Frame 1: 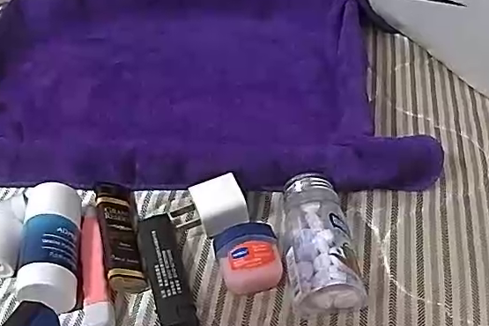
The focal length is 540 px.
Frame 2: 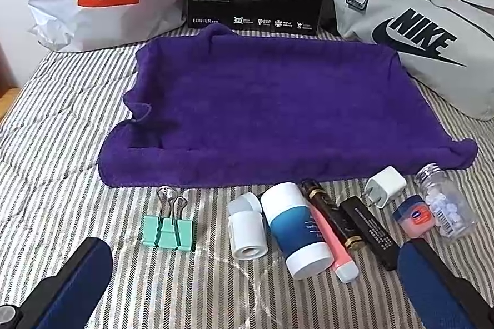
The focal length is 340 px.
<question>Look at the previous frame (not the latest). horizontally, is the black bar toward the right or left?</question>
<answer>Left</answer>
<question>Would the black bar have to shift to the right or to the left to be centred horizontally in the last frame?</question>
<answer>Left</answer>
